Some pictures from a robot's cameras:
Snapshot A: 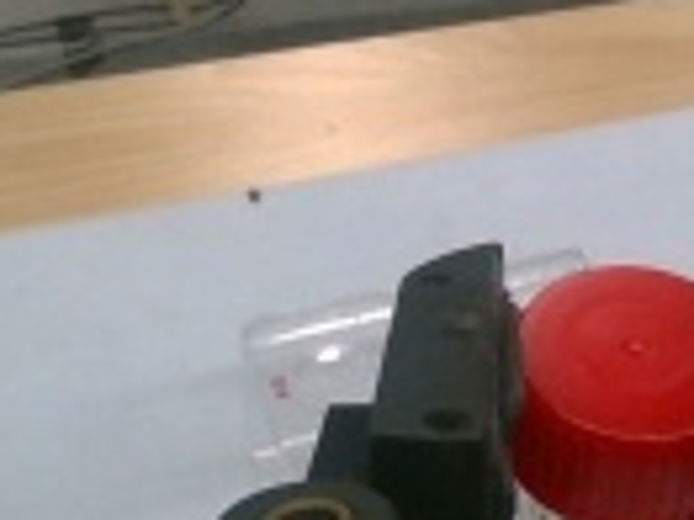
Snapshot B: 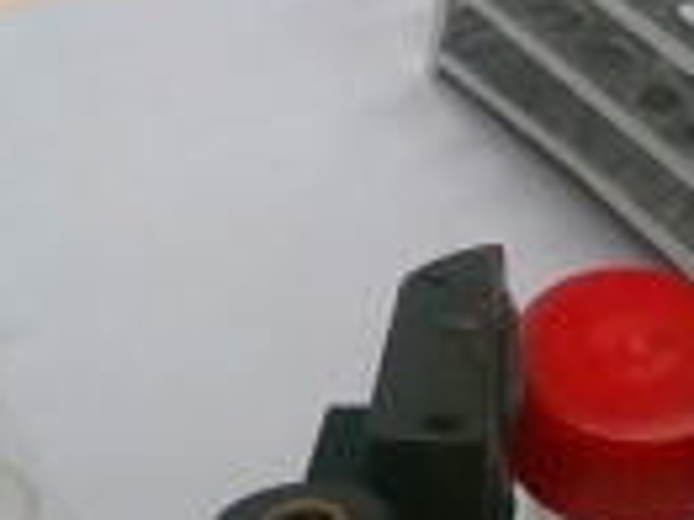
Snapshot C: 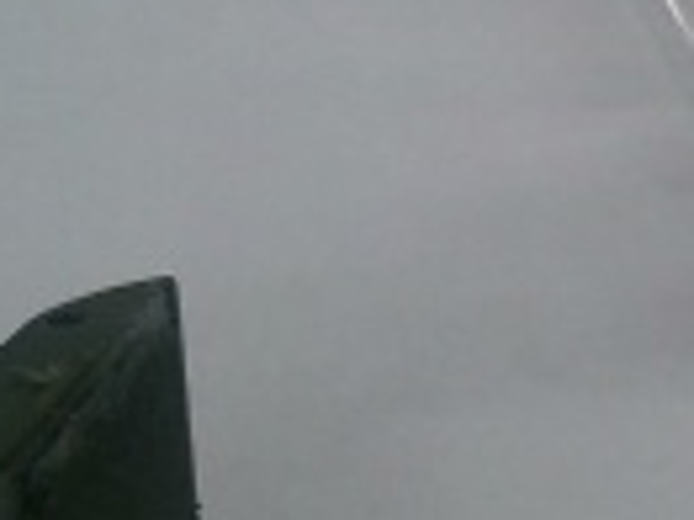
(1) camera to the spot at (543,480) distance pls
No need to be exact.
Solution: 179 mm.
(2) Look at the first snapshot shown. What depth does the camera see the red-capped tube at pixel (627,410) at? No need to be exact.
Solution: 94 mm.
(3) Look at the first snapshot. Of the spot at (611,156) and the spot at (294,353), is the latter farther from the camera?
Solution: No.
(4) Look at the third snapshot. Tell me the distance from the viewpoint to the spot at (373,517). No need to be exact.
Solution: 174 mm.
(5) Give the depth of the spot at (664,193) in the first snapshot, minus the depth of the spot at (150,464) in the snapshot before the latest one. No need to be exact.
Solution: 99 mm.
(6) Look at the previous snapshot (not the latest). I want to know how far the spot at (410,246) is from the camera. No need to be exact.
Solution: 347 mm.
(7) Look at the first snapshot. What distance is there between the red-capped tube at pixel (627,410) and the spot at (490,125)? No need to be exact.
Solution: 352 mm.
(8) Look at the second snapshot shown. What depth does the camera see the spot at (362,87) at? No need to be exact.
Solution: 403 mm.
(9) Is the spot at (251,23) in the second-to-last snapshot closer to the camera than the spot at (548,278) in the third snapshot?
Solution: No.
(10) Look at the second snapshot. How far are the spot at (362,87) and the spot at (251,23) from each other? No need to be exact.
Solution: 50 mm.
